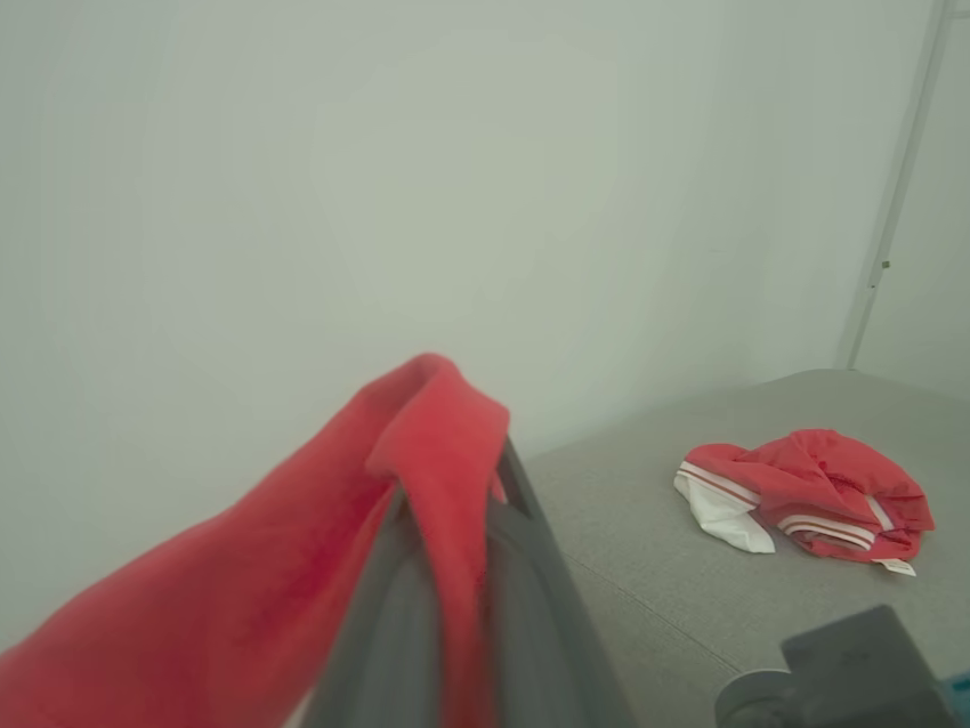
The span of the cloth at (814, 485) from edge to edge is 4.5 in.
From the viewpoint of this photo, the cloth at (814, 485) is 19.7 in away.
